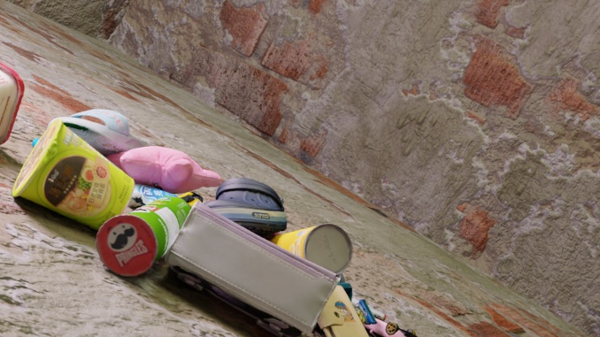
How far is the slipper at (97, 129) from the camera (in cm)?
139.4
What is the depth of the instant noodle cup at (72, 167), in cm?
101.3
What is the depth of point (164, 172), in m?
1.306
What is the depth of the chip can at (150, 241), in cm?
102.4
